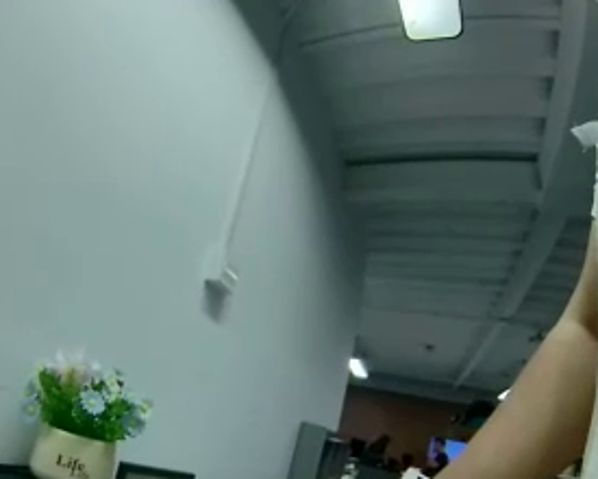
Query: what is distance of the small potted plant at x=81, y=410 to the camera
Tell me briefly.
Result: Roughly 31.4 cm from the viewpoint.
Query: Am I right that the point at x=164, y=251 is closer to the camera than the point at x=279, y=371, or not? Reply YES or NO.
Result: YES
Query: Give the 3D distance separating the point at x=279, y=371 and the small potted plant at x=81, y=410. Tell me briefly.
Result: approx 97.6 cm
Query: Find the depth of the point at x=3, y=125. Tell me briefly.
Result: About 36.7 cm.
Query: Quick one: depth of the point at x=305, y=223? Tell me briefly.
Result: 148.4 cm or so.
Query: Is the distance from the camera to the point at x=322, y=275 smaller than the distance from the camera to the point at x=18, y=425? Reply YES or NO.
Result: NO
